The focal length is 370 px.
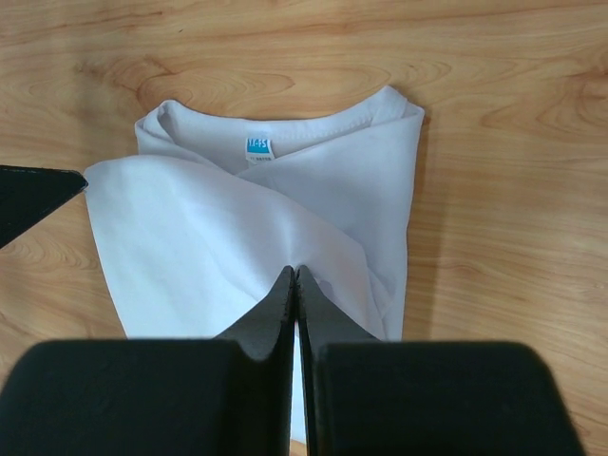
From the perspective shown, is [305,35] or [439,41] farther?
[305,35]

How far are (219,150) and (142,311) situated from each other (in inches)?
5.74

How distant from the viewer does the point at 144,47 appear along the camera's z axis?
0.291m

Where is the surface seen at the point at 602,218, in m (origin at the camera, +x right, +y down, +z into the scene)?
(0.143, -0.004, 0.172)

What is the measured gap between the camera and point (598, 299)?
0.584 feet

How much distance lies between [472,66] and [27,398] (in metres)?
0.214

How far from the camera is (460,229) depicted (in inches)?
8.00

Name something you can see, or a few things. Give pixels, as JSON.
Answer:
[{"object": "white t-shirt", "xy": [208, 237]}]

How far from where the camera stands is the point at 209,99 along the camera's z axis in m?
0.270

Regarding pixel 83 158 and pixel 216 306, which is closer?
pixel 216 306

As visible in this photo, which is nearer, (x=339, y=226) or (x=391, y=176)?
(x=391, y=176)

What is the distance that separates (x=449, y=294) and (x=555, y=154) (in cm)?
9.1

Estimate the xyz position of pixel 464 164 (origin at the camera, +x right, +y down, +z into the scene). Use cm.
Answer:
(8.8, -3.3, 19.6)

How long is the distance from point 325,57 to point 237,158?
0.090 metres

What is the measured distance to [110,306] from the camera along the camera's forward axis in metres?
0.380

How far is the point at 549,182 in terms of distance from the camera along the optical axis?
0.179m

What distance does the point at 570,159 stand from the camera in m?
0.173

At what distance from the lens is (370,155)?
20.8cm
